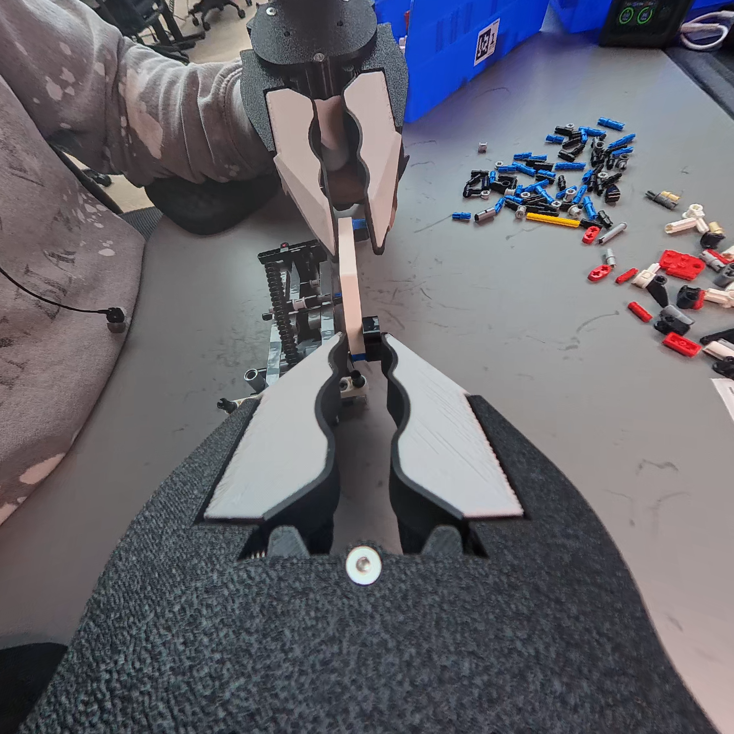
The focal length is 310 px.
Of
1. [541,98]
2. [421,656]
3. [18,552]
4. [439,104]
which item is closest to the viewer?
[421,656]

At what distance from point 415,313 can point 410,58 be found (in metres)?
0.275

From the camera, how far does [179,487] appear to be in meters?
0.068

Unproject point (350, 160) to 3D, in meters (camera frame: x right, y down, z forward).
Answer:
(-0.012, -0.148, 0.221)

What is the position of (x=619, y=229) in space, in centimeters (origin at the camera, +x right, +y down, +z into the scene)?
(19.1, -10.4, 23.3)

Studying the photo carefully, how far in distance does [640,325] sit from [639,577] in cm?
14.6

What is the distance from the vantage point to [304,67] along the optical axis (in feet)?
0.570

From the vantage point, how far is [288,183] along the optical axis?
16.8 centimetres

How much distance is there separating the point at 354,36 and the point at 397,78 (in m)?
0.035

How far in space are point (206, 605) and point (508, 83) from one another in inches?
21.12

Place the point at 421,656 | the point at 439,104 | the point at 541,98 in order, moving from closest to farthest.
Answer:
the point at 421,656, the point at 541,98, the point at 439,104

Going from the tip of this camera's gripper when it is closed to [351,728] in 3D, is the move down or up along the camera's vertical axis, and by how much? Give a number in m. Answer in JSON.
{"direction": "down", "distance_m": 0.058}

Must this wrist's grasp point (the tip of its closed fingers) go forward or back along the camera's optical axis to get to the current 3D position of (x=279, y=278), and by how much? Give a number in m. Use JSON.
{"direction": "forward", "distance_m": 0.019}

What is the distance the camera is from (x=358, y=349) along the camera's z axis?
0.497 feet

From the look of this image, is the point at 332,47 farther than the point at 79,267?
No

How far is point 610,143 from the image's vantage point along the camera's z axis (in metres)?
0.289

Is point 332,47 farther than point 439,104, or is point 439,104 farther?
point 439,104

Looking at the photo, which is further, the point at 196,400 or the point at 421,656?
the point at 196,400

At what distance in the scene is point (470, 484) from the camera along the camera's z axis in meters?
0.069

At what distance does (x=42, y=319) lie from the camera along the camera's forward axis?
0.770 ft

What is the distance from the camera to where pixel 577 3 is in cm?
37.5

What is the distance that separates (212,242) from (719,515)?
42.5 centimetres

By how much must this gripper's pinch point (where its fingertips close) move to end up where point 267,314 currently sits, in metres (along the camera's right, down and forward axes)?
(-0.061, -0.017, 0.035)

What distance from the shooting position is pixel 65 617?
17.6 cm

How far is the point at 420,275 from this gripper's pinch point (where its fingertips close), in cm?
12.5

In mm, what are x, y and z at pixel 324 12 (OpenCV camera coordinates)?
(-24, -202, 176)

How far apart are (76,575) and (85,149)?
0.381m
